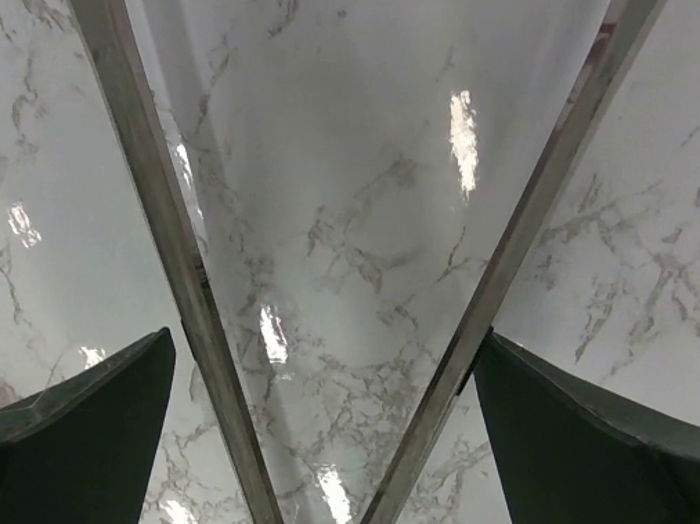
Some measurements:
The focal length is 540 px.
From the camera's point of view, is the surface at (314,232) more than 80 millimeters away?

Yes

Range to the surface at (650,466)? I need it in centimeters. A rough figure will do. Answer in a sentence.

Measured from the camera, the surface at (650,466) is 7 centimeters away.

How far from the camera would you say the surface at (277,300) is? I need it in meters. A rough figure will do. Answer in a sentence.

The range from the camera to the surface at (277,300) is 0.16 meters.

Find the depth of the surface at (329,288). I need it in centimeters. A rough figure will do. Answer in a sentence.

In camera coordinates, the surface at (329,288) has a depth of 16 centimeters.

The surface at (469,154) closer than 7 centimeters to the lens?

No

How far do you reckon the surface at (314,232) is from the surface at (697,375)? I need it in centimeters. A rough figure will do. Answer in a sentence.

Taking depth into account, the surface at (314,232) and the surface at (697,375) are 12 centimeters apart.

